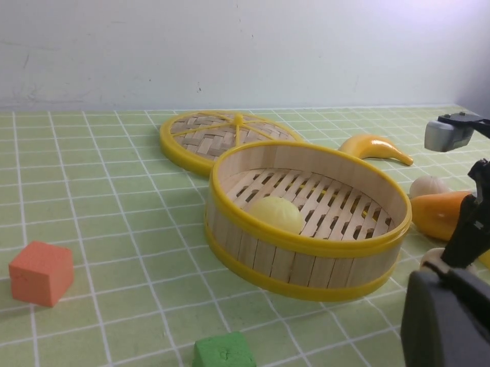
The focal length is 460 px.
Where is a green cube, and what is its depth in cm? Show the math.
Position in the image: (222, 350)
Edge pixels: (194, 349), (249, 349)
Apparent size = 249 - 194 = 55 px
Actual size ~ 3.8 cm
Depth = focal length * actual size / apparent size = 460 * 3.8 / 55 = 31.8 cm
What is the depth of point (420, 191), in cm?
61.8
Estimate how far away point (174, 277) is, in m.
0.427
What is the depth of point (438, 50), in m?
1.033
